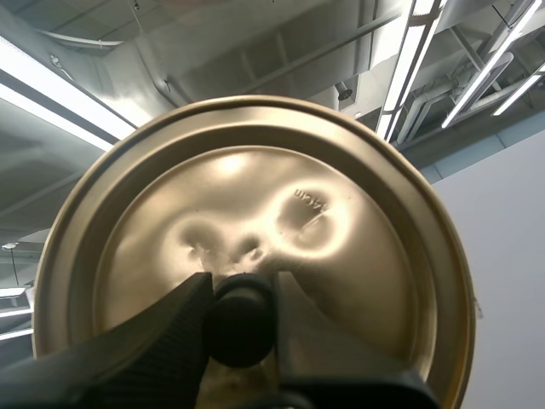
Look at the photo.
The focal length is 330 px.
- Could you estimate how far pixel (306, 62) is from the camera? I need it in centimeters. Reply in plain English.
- The camera is separated from pixel (306, 62) by 201.1 centimeters.
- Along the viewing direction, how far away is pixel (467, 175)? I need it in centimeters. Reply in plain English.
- The distance between the lens and pixel (467, 175) is 45.0 centimeters.
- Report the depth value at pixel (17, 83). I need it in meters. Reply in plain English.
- Pixel (17, 83) lies at roughly 0.852 meters from the camera.
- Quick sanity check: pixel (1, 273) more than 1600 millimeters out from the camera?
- yes
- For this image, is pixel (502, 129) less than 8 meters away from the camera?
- yes
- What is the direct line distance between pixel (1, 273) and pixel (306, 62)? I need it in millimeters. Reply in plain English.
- The actual distance between pixel (1, 273) and pixel (306, 62) is close to 3655 millimeters.
